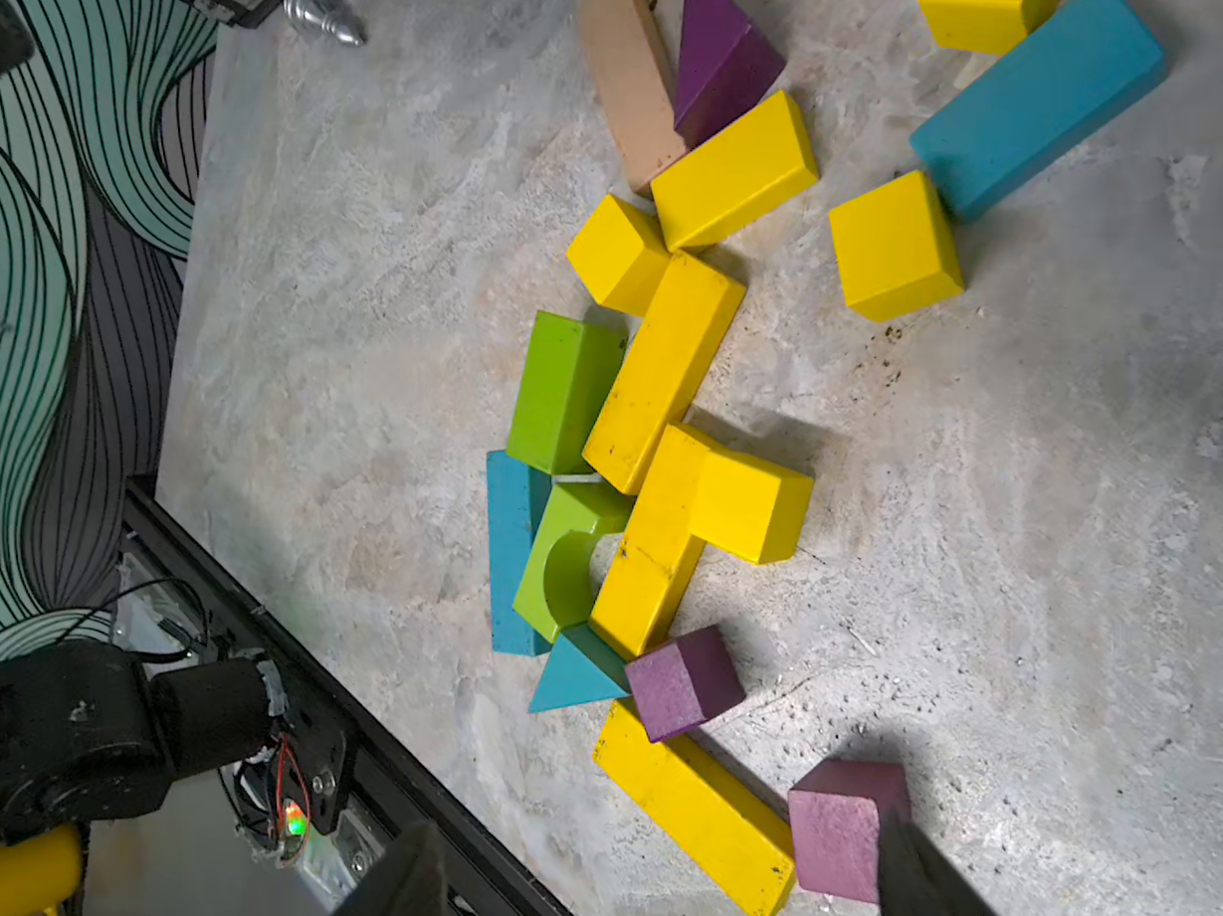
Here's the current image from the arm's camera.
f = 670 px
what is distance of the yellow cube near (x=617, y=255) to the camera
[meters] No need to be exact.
approximately 0.26 m
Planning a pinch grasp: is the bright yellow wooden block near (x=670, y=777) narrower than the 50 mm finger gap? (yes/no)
yes
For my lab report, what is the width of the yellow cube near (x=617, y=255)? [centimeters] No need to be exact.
approximately 4 cm
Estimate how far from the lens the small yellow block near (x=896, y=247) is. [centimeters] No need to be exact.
approximately 21 cm
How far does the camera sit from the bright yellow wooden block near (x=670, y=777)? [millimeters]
approximately 262 mm
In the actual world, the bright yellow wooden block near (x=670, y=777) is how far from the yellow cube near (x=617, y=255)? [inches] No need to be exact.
approximately 8 in
